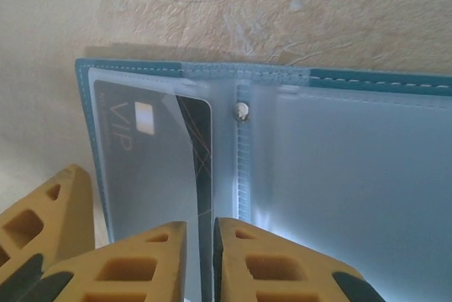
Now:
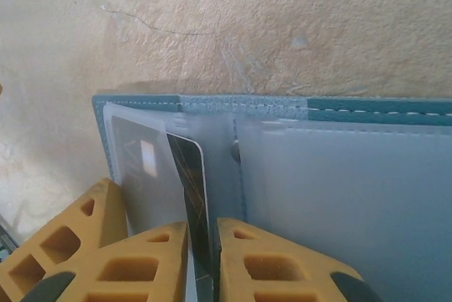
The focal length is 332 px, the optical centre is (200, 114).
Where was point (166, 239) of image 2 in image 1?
on the gripper
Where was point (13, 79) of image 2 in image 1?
out of view
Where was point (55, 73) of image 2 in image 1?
[37, 47]
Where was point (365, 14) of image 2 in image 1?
out of view
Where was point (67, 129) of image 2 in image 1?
[46, 104]
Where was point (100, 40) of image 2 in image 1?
[95, 11]
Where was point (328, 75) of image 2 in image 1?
[320, 32]
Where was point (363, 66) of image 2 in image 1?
[349, 23]
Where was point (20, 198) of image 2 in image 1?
out of view
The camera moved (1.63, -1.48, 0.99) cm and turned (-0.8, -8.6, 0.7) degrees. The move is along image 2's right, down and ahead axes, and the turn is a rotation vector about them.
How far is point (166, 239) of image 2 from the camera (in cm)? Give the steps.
Same point in image 1: it moves with the camera, so can't triangulate
Estimated depth ≈ 8.1 cm
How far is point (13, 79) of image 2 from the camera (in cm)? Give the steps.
Same point in image 1: out of view, so can't triangulate
Estimated depth ≈ 22.1 cm
